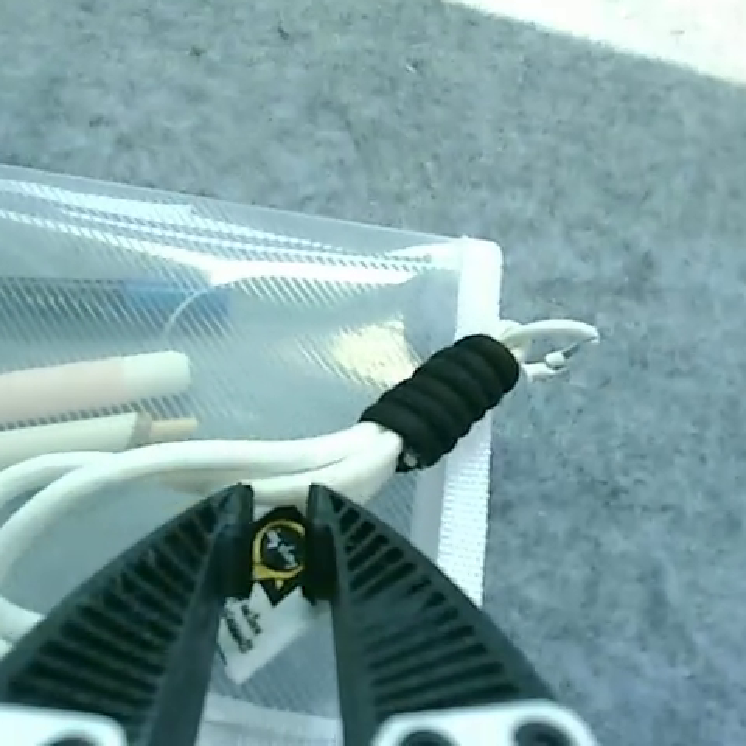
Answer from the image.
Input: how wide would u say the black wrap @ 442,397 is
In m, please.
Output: 0.017 metres
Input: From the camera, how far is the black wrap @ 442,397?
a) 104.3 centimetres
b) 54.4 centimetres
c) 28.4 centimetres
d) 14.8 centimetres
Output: d) 14.8 centimetres
